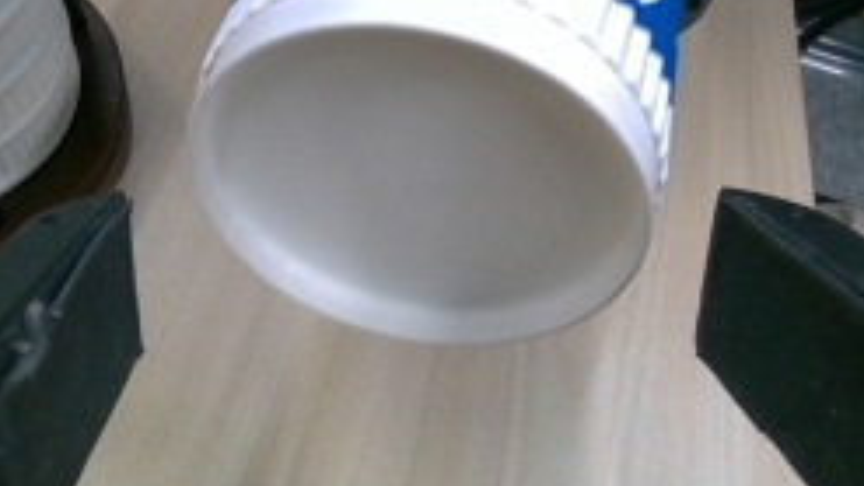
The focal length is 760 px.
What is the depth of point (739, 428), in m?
0.191
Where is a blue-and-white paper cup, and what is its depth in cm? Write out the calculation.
Location: (432, 117)
Edges: (224, 20), (673, 66)
Apparent size = √((673 - 224)² + (66 - 20)²) = 451 px
Physical size ≈ 5.3 cm
Distance = focal length · physical size / apparent size = 760 · 5.3 / 451 = 8.9 cm
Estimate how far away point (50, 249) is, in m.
0.081
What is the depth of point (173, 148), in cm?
20.8
